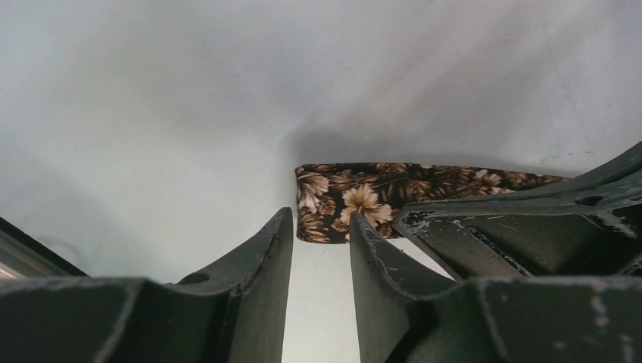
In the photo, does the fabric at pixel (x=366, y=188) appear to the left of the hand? nope
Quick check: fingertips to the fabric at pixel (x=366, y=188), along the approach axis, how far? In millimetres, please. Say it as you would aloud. twenty-nine millimetres
